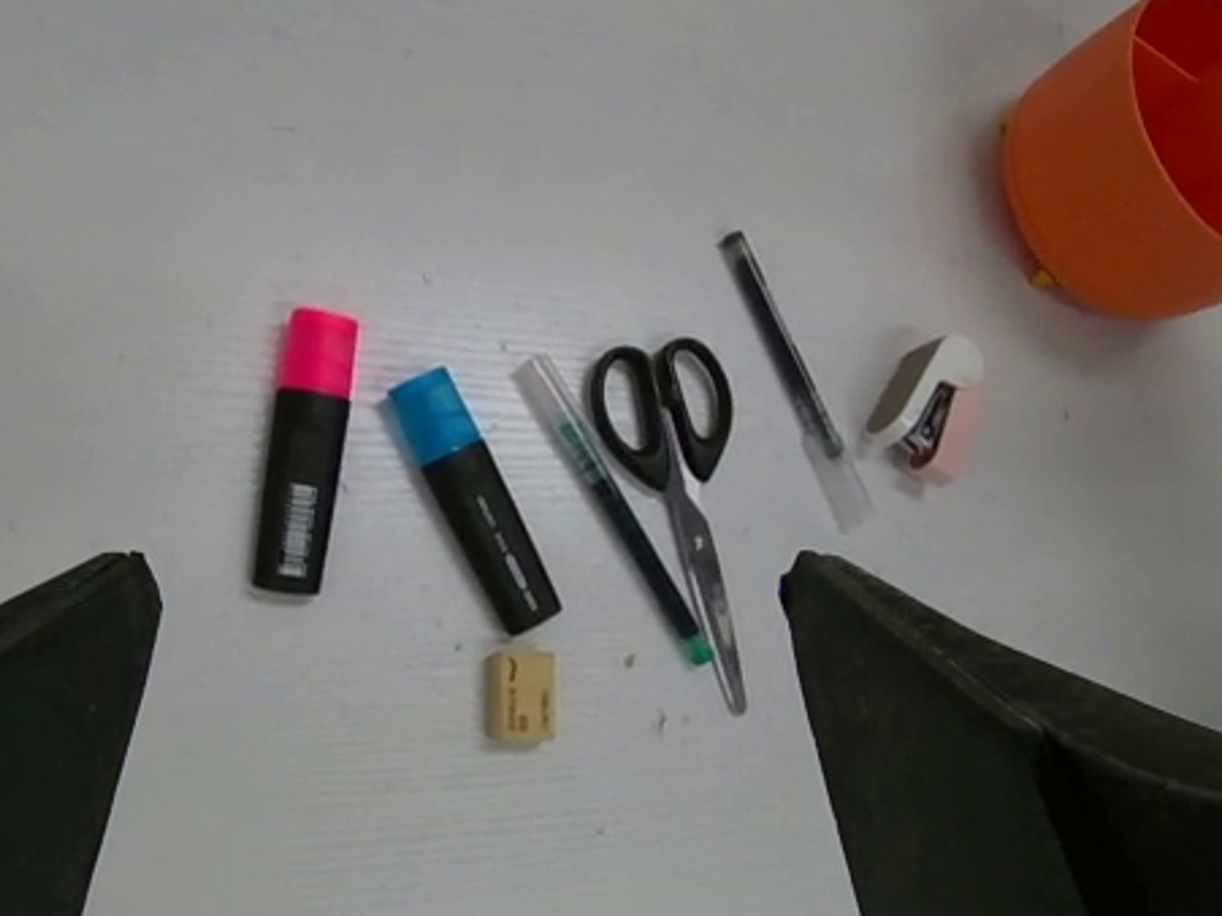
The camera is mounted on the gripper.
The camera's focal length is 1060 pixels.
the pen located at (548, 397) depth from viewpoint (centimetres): 42.9
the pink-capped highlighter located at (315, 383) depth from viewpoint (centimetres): 38.4
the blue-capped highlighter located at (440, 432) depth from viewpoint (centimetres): 39.6
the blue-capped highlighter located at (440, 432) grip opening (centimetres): 2.6
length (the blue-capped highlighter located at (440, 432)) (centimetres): 10.1
